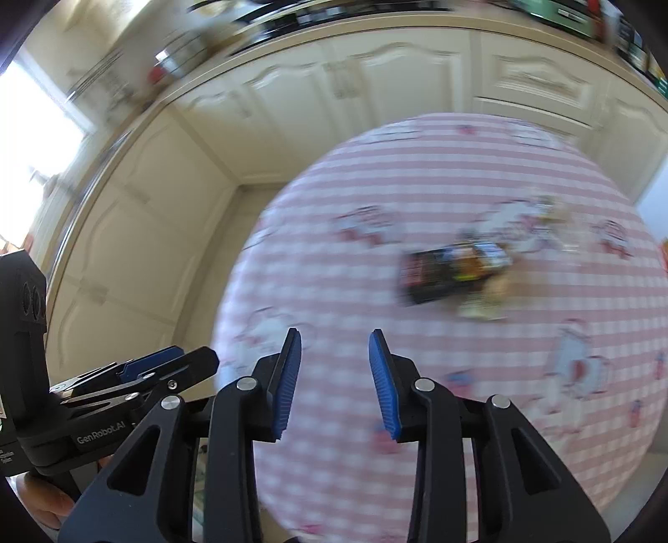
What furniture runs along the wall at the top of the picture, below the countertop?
Cream-colored kitchen cabinets
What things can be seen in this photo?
A round table with a pink and white checked cloth, some blurry packets on it, cream kitchen cabinets with a countertop, a bright window, and a black gripper with blue fingertips.
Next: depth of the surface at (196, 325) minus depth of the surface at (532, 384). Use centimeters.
The surface at (196, 325) is 103.0 centimeters farther back.
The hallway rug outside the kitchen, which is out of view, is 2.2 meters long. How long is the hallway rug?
2.2 meters
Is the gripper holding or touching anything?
No, the gripper's jaws are open and there is nothing between them.
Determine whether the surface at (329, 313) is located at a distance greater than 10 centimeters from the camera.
Yes
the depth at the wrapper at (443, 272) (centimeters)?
Maybe 19.7 centimeters.
